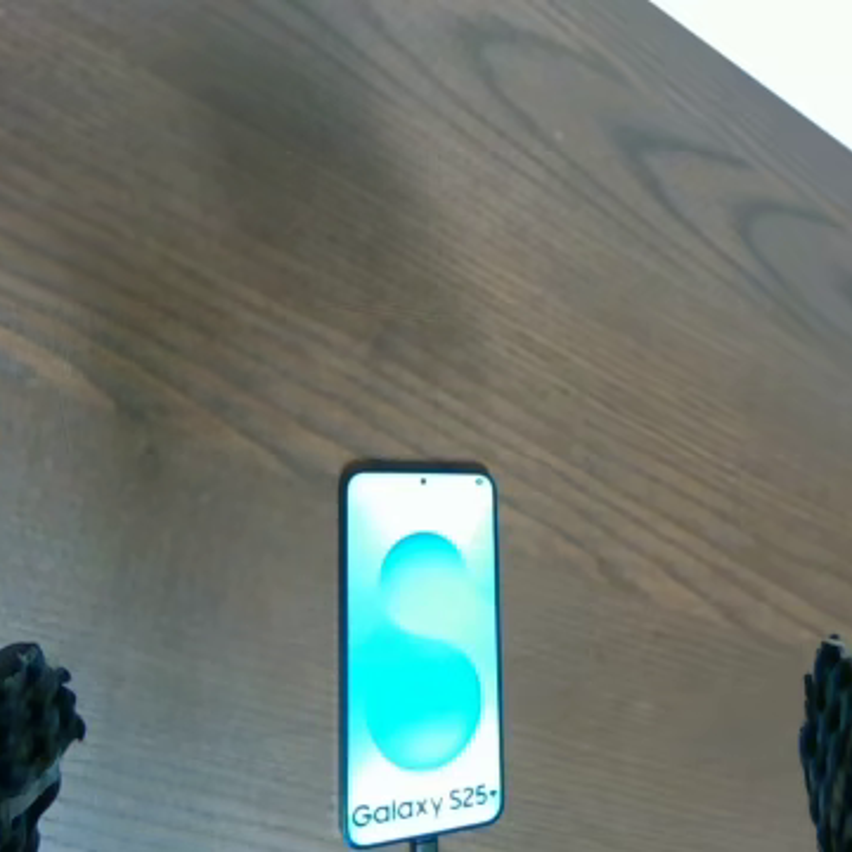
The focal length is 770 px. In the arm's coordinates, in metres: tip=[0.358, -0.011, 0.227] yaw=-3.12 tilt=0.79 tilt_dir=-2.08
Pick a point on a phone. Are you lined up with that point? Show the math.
Phone: at (420, 569)
Going straight down, the gripper lands at: (165, 616)
Offset right in the image ≈ 0.105 m
Offset up in the image ≈ 0.021 m
Image right, in the arm's axes = (cos(yaw), sin(yaw)) = (cos(-3.12), sin(-3.12)) = (-1.000, -0.022)
Image up, in the arm's axes = (-sin(yaw), cos(yaw)) = (0.022, -1.000)
Move = offset right × image right + offset up × image up = 0.105 × (-1.000, -0.022) + 0.021 × (0.022, -1.000) = (-0.105, -0.023) m
Goal = tip + move = (0.358, -0.011) + (-0.105, -0.023) = (0.253, -0.034) m
Length of the move = √((-0.105)² + (-0.023)²) = 0.107 m
Lined up (within 0.02 m)? 0.107 ≥ 0.02, so no
